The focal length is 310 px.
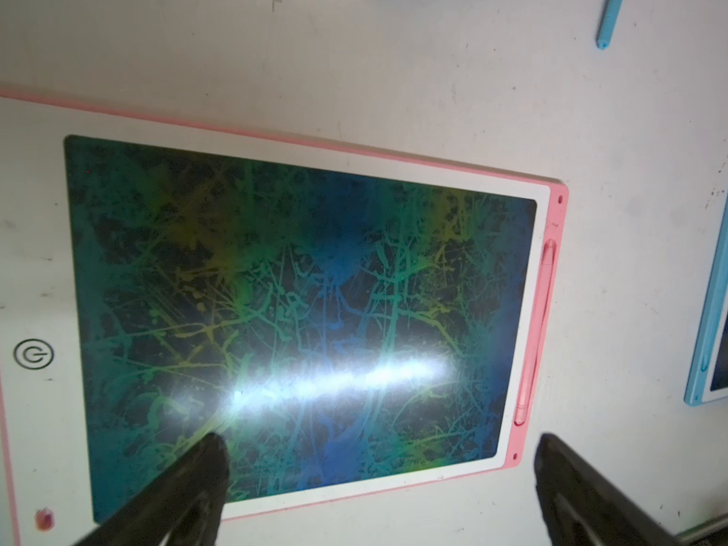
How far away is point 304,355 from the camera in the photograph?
0.171 meters

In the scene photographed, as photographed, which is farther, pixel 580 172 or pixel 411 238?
pixel 580 172

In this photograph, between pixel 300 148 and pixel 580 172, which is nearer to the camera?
pixel 300 148

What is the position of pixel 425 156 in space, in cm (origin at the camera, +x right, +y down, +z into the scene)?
(3.4, -6.0, 16.9)

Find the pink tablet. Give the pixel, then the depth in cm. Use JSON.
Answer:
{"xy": [293, 310], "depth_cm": 16.5}

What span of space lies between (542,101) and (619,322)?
0.165m

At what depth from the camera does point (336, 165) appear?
15.9 centimetres

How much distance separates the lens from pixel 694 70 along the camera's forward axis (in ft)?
0.664

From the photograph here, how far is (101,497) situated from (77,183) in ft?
0.454

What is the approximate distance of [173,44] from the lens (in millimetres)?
135

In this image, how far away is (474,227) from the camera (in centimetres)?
18.1

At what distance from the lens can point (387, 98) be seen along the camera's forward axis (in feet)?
0.521

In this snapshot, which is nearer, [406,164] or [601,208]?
[406,164]

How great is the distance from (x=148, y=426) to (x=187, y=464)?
99 millimetres

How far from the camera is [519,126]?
179 mm

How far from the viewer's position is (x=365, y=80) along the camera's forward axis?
0.508 feet

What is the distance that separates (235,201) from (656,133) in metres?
0.273

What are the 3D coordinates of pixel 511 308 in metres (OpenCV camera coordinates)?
(0.097, 0.022, 0.199)
